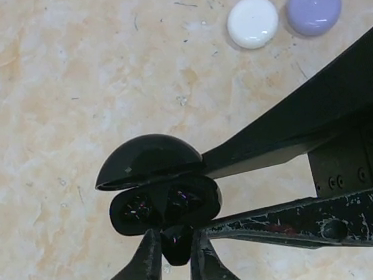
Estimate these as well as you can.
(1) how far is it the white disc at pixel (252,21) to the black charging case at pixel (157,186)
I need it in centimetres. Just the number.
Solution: 27.6
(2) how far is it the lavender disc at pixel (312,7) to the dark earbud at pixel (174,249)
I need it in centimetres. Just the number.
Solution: 31.4
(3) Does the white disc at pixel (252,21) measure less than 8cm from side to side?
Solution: Yes.
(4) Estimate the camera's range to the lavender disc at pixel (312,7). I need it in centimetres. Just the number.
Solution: 36.1
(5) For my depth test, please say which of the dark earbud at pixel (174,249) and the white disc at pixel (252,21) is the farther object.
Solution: white disc
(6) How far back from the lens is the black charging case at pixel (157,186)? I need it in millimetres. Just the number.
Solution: 163
